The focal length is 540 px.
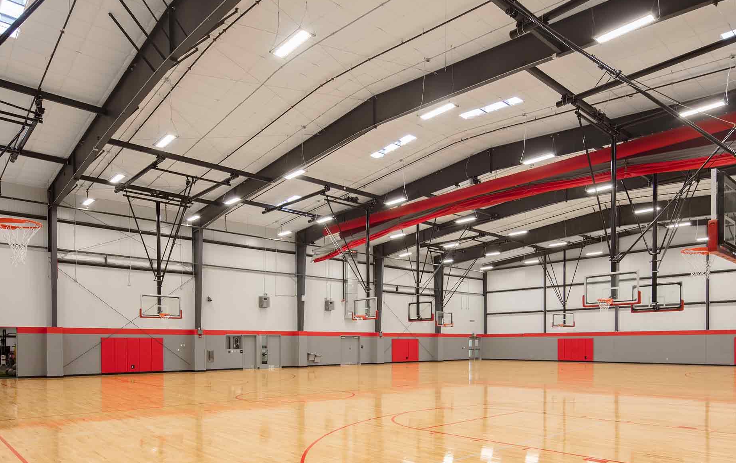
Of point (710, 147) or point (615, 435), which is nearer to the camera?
point (615, 435)

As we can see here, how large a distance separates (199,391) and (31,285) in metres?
10.4

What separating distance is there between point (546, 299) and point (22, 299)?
30.6m

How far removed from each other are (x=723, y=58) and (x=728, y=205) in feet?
19.4

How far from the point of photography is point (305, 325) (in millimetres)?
31402

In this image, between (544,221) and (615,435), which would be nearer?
(615,435)

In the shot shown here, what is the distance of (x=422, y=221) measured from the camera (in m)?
23.9

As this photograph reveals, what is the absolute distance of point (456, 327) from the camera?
39.8m

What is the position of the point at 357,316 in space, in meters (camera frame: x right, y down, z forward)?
(-0.48, 4.23, 27.10)

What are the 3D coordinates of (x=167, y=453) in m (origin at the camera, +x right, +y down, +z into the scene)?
(-2.90, 3.23, 8.04)

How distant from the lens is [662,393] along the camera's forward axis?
52.2 feet

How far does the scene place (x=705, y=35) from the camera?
11652mm

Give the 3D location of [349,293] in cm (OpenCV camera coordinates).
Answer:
(-109, 383, 3359)

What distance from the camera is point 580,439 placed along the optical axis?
349 inches

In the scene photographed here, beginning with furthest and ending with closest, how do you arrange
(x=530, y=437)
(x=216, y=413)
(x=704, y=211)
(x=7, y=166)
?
(x=704, y=211) > (x=7, y=166) > (x=216, y=413) > (x=530, y=437)

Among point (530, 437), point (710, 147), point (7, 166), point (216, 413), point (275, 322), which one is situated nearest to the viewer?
point (530, 437)

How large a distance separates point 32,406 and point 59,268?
11.1 meters

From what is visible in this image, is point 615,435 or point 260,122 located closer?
point 615,435

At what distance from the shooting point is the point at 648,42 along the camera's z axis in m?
12.1

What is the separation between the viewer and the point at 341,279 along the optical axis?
3363 cm

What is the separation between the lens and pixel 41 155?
19.6m

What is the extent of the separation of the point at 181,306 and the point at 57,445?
727 inches

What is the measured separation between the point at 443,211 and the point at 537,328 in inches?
790
